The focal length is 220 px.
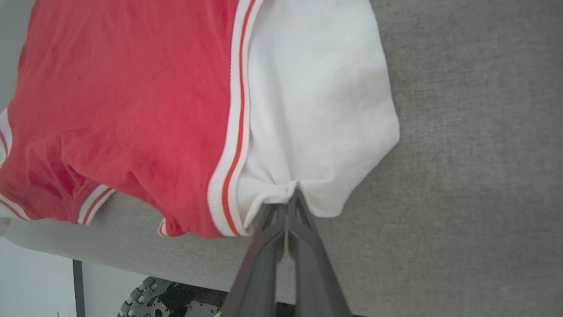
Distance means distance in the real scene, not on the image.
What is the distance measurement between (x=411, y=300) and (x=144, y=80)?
0.772 ft

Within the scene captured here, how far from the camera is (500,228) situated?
9.1cm

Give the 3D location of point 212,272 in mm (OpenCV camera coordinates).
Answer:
(-51, 87, 163)

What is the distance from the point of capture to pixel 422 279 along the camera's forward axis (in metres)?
0.104

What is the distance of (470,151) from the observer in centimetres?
9.5

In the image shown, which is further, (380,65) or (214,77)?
(214,77)

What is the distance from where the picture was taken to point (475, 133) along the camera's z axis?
95 mm

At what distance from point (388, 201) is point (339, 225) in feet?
0.096

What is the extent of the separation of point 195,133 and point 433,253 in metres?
0.154

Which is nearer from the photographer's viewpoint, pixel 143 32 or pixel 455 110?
pixel 455 110

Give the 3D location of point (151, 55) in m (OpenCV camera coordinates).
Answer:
(-0.106, -0.084, 0.175)

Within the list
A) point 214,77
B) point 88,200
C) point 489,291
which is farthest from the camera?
point 88,200

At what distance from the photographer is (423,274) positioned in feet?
0.341

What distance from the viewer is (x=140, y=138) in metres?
0.170

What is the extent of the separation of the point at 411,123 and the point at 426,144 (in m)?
0.012

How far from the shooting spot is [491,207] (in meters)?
0.092

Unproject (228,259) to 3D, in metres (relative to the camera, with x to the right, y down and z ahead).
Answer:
(-0.038, 0.073, 0.156)

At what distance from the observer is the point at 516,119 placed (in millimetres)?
88

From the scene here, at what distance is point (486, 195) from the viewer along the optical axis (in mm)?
93

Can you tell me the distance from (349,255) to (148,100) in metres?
0.185

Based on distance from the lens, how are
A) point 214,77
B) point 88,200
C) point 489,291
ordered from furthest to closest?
point 88,200 > point 214,77 > point 489,291

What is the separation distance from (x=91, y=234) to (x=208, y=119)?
20.3cm
